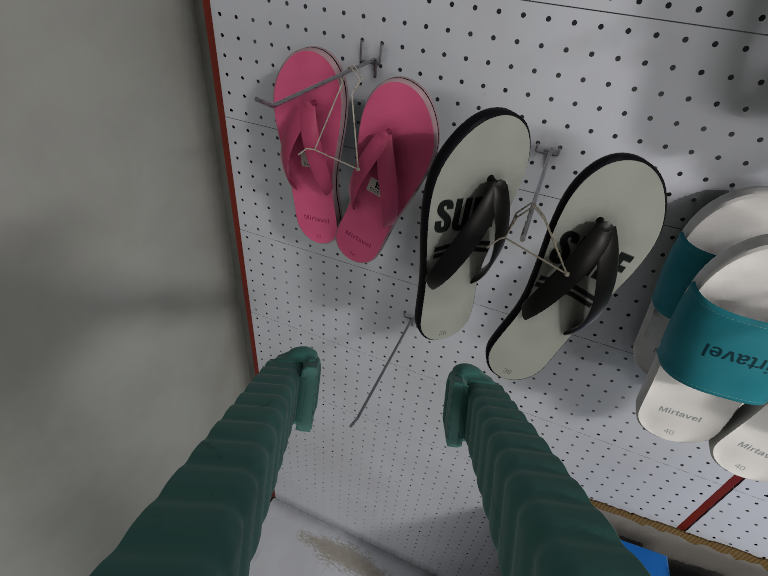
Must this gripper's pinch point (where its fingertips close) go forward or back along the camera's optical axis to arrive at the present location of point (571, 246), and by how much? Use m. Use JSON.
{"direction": "forward", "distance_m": 0.118}

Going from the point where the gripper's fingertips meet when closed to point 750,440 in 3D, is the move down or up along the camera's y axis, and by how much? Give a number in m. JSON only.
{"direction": "down", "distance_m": 0.094}

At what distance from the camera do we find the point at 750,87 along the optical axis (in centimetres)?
43.7

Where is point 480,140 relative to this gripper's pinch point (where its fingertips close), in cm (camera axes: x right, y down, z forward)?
(8.2, -19.2, 8.4)

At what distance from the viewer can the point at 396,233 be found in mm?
691

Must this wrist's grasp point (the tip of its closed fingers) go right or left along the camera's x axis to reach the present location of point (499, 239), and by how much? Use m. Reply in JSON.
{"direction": "right", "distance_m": 0.106}

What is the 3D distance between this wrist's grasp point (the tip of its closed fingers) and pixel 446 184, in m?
0.20

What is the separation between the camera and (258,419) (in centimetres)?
16.8

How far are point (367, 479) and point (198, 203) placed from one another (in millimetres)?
777

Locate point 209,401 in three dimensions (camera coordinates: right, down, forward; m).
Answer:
(-0.394, 0.256, 1.025)

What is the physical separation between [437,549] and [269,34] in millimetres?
1239

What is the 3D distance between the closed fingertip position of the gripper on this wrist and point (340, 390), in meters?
0.70

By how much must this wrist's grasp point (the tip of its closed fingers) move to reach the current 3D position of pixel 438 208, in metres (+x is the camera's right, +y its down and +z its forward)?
(0.050, -0.140, 0.112)

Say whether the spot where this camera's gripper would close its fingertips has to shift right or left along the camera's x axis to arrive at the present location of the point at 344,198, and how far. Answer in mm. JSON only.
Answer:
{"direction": "left", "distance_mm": 59}

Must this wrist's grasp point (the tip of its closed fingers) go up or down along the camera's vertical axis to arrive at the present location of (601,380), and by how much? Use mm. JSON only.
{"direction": "down", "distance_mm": 74}

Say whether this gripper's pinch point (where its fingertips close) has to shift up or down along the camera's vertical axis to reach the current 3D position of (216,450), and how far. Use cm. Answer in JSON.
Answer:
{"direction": "up", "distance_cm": 2.1}

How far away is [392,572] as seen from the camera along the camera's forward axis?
4.266ft

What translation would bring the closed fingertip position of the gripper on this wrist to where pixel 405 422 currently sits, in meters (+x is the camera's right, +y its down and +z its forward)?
(0.046, 0.213, 0.656)

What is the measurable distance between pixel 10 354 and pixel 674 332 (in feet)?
2.47

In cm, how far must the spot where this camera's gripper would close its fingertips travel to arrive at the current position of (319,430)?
86.8
